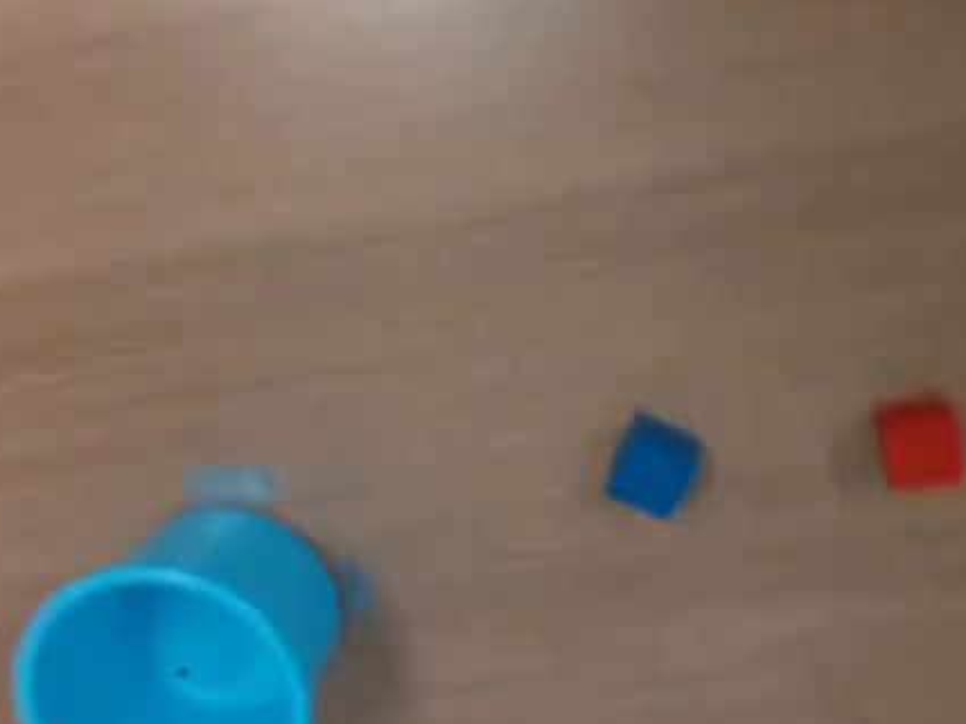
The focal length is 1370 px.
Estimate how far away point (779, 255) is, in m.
0.476
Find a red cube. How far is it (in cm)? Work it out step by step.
Position in the image: (919, 431)
Edges: (913, 400), (928, 487)
Span in the image = sqrt((928 - 913)**2 + (487 - 400)**2) = 88 px
Actual span ~ 3.2 cm
Depth = focal length * actual span / span in the image = 1370 * 3.2 / 88 = 49.8 cm
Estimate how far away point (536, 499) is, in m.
0.511
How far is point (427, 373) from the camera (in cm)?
49.9
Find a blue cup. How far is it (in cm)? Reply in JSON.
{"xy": [168, 668], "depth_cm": 54.0}
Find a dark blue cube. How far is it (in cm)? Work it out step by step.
Position in the image: (657, 454)
Edges: (617, 449), (691, 483)
Span in the image = sqrt((691 - 617)**2 + (483 - 449)**2) = 81 px
Actual span ~ 2.8 cm
Depth = focal length * actual span / span in the image = 1370 * 2.8 / 81 = 47.4 cm
